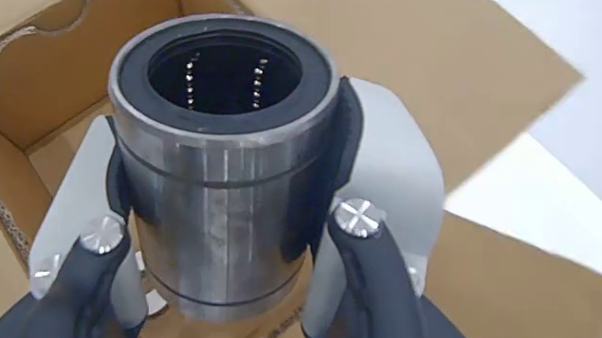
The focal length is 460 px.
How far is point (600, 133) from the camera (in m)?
1.180
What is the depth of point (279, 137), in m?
0.088
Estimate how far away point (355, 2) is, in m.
0.326
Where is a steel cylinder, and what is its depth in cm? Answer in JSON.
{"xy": [214, 165], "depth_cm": 8.9}
